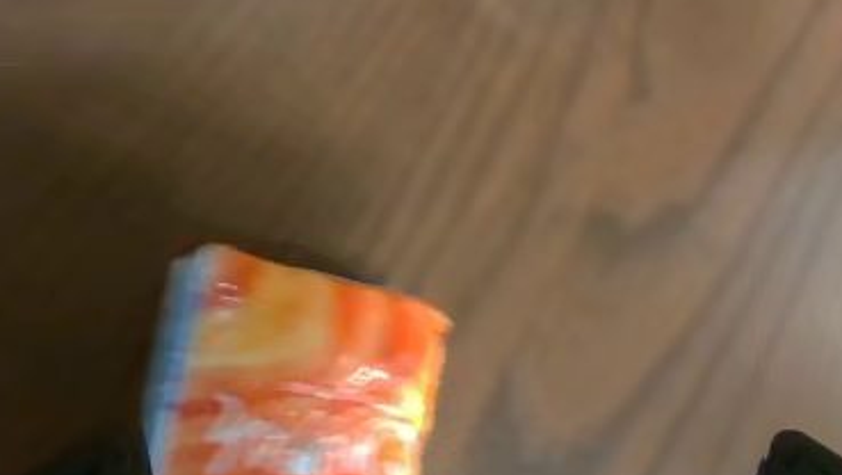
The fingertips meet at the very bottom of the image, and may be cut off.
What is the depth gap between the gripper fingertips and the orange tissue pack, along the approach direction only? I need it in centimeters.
Roughly 4.0 centimetres ahead of the tips.
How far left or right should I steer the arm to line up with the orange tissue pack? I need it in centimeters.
It comes to 3.0 centimetres left.
